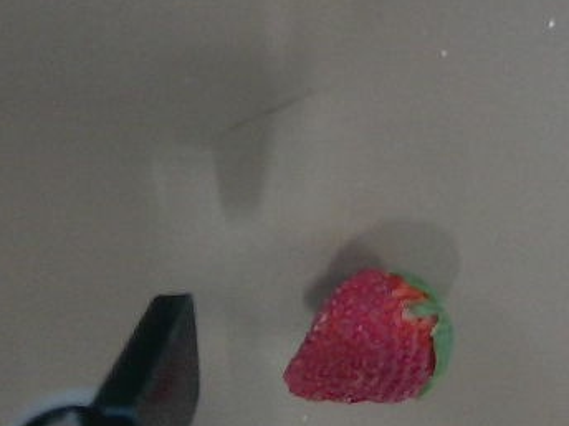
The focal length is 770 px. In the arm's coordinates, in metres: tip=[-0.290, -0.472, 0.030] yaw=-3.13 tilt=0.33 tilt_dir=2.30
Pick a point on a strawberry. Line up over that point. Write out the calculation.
Strawberry: pixel (372, 337)
Going straight down, the gripper lands at: (392, 231)
Gap right in the image ≈ -0.010 m
Gap up in the image ≈ -0.011 m
Image right, in the arm's axes = (cos(yaw), sin(yaw)) = (cos(-3.13), sin(-3.13)) = (-1.000, -0.012)
Image up, in the arm's axes = (-sin(yaw), cos(yaw)) = (0.012, -1.000)
Move = gap right × image right + gap up × image up = -0.010 × (-1.000, -0.012) + (-0.011) × (0.012, -1.000) = (0.010, 0.011) m
New position = tip + move = (-0.290, -0.472) + (0.010, 0.011) = (-0.280, -0.461) m
Distance to move = √(0.010² + 0.011²) = 0.015 m
Lined up to begin with (within 0.02 m)? 0.015 < 0.02, so yes
